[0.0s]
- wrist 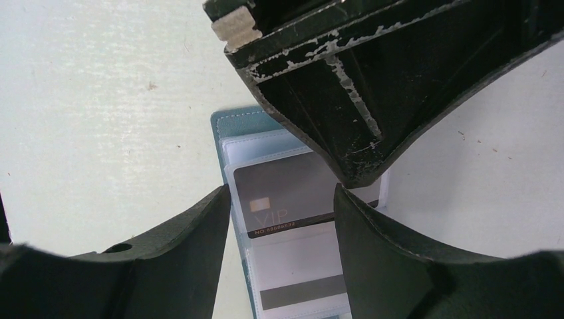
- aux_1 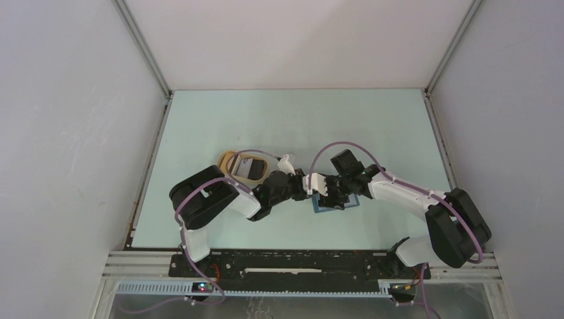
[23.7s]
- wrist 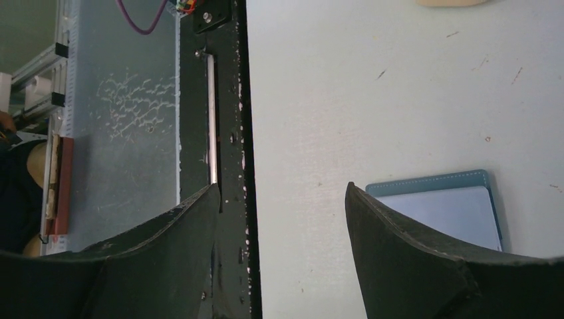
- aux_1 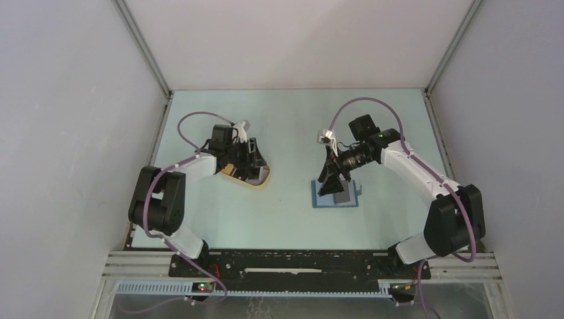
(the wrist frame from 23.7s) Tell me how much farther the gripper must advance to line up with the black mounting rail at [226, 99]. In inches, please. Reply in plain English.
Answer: 9.4 inches from the fingertips.
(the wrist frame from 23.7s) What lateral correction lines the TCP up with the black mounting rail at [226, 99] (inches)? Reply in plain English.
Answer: Roughly 3.1 inches to the left for the black mounting rail at [226, 99].
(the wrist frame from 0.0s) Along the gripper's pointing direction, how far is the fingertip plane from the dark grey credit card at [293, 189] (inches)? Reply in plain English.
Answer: Around 0.5 inches forward.
